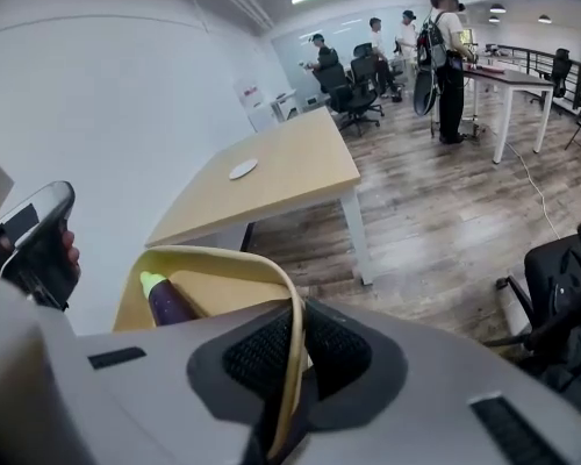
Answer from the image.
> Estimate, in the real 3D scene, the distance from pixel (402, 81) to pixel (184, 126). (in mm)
Approximately 5065 millimeters.
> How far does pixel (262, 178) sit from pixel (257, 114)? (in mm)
Approximately 1952 millimeters.
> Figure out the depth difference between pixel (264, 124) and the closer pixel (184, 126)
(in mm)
Approximately 1045 millimeters.
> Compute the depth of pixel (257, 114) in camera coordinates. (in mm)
Approximately 1994 millimeters.
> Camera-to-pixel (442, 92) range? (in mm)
Approximately 933 millimeters.
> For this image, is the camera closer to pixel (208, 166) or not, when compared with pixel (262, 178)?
No.
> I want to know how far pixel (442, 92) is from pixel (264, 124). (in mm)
Approximately 2104 millimeters.
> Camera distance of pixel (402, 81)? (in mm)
Approximately 2936 millimeters.
